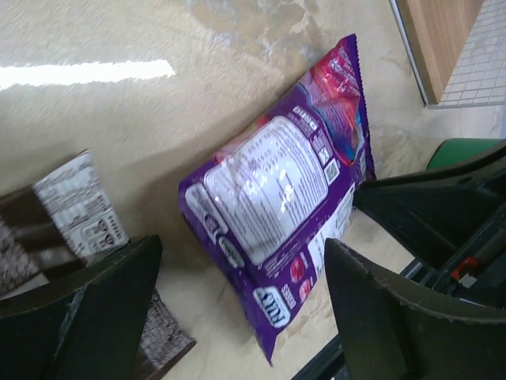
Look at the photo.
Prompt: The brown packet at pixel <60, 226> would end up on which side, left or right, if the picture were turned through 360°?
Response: left

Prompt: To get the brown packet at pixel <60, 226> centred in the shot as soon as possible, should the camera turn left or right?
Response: left

